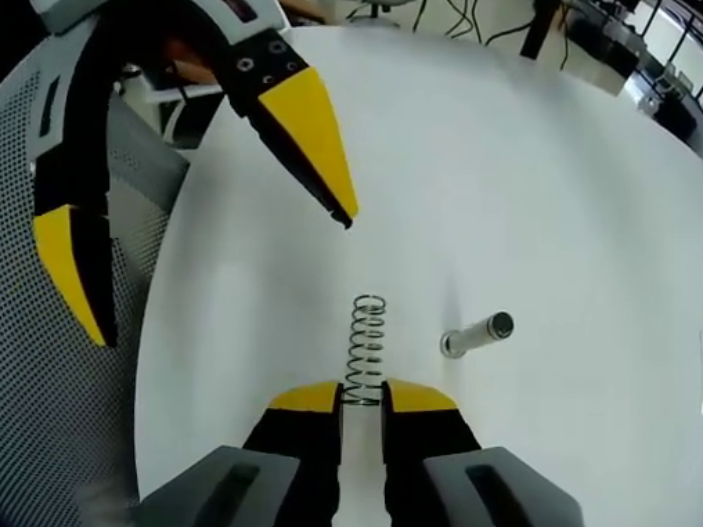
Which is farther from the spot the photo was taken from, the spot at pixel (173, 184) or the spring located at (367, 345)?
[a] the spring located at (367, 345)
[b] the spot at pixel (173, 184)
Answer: b
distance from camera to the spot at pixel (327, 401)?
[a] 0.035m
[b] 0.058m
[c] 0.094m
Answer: c
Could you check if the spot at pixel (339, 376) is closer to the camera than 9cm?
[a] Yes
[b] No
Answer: b
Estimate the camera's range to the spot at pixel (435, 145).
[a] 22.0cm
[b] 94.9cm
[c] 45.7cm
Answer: a
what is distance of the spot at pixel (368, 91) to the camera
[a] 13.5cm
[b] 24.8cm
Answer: b
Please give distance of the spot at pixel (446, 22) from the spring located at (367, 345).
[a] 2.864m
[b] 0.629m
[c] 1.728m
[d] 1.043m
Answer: a
